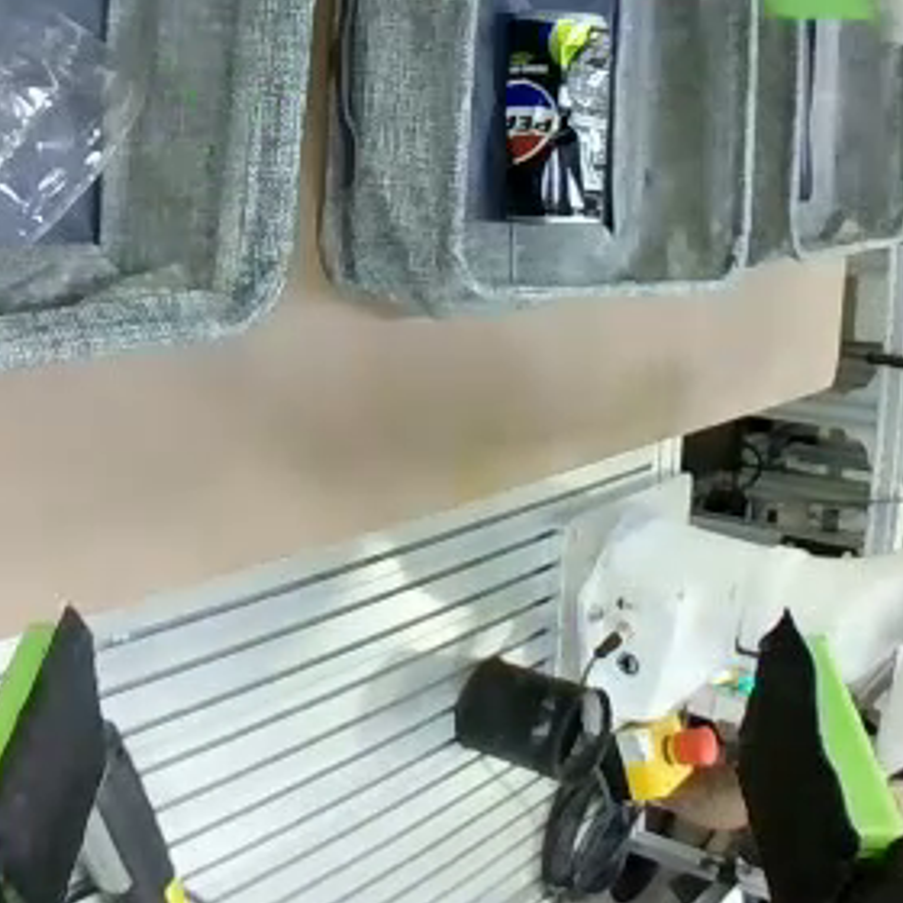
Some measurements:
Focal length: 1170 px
approx. length of the dark can at (562, 56):
4.2 inches.
the dark can at (562, 56) range from camera:
22.8 inches.
